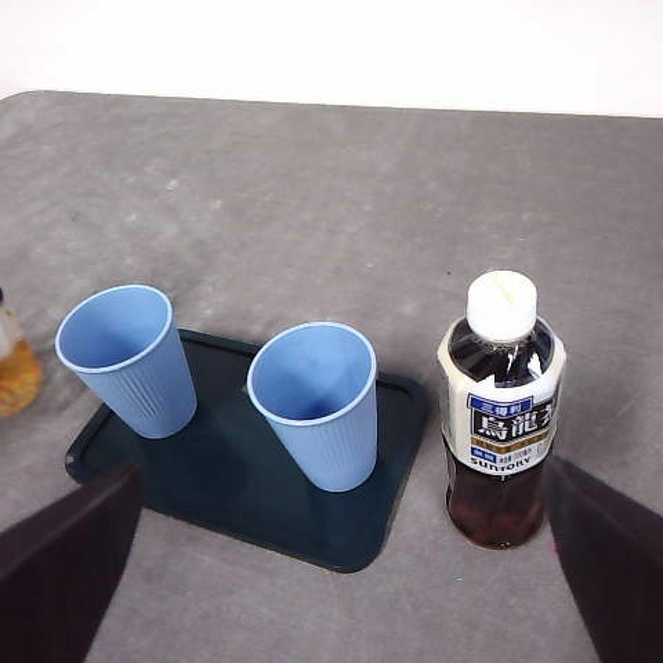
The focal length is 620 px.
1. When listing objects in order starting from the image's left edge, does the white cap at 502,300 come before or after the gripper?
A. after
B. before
A
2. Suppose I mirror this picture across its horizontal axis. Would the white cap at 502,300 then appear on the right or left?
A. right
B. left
A
